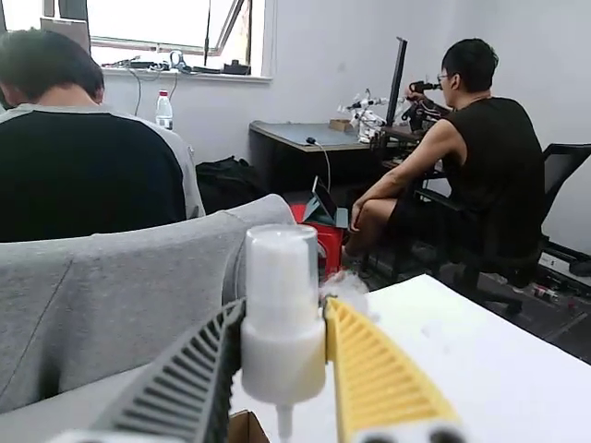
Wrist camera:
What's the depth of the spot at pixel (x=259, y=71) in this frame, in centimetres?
approximately 241.4 cm
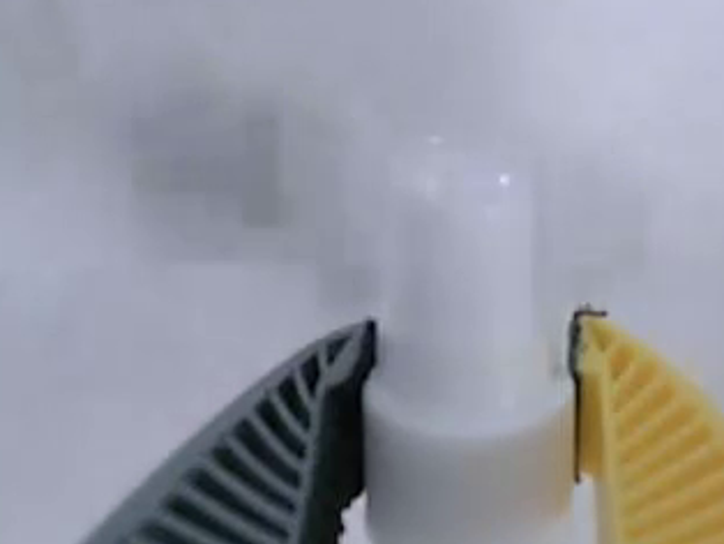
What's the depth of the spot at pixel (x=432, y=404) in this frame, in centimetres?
approximately 11.8 cm
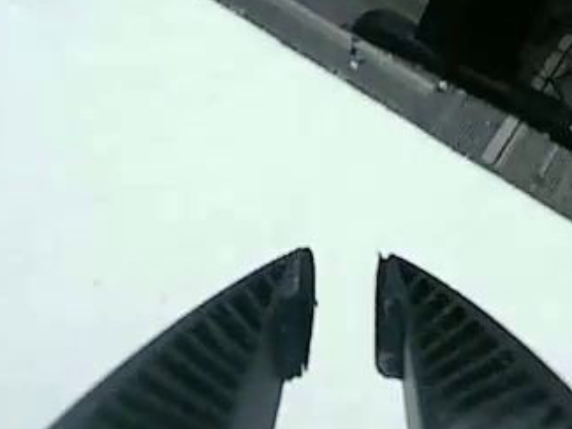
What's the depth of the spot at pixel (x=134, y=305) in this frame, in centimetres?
approximately 33.3 cm
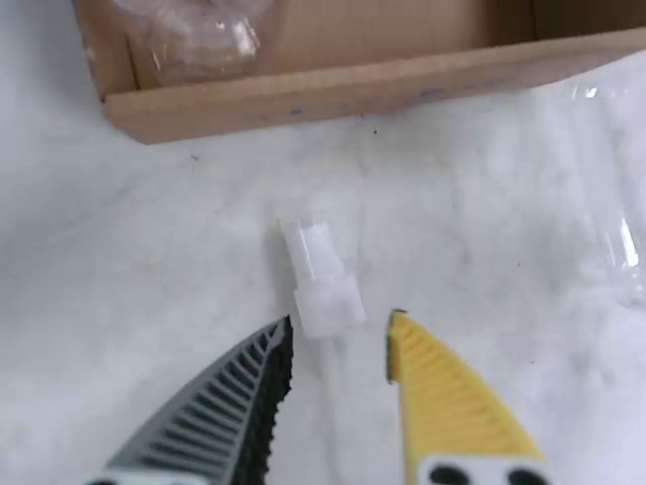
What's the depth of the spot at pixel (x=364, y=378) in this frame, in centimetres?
approximately 19.1 cm
